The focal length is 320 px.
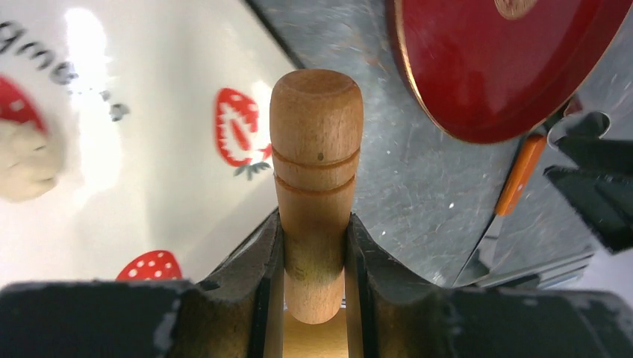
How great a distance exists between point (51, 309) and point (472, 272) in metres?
0.54

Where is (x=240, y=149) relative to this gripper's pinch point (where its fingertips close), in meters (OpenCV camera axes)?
(-0.057, -0.041, 0.087)

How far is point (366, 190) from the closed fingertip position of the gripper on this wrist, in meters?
0.17

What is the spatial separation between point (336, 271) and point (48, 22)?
0.19 meters

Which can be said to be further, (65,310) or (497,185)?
(497,185)

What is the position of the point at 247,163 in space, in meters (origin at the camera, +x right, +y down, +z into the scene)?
(-0.056, -0.013, 0.244)

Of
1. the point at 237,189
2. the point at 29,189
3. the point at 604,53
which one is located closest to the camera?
the point at 29,189

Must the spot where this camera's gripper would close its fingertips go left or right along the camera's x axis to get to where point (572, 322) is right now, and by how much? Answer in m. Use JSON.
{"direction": "right", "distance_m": 0.027}

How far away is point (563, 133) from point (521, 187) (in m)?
0.08

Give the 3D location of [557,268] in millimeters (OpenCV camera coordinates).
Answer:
(476, 178, 645)

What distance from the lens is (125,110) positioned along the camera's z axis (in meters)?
0.19

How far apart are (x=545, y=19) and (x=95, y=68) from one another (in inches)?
15.15

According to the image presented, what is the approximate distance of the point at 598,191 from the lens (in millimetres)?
254

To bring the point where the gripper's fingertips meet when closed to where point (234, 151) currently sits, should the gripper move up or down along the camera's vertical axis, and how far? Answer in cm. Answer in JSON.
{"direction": "up", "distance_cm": 4.0}

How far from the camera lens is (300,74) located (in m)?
0.10

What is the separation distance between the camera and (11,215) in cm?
19.2

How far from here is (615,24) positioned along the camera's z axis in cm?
33.8

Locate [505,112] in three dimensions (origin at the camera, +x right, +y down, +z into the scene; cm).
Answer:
(20.0, -7.4, 34.9)

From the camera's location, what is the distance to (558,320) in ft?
0.11

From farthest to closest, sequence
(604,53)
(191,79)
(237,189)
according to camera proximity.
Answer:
(604,53)
(237,189)
(191,79)

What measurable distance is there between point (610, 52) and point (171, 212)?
0.53 m

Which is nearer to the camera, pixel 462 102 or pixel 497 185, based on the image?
pixel 462 102

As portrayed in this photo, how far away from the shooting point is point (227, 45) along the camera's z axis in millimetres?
201

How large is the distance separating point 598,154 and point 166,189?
0.40m

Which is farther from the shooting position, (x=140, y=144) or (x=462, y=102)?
(x=462, y=102)

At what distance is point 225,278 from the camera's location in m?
0.08

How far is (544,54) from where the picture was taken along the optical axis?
339mm
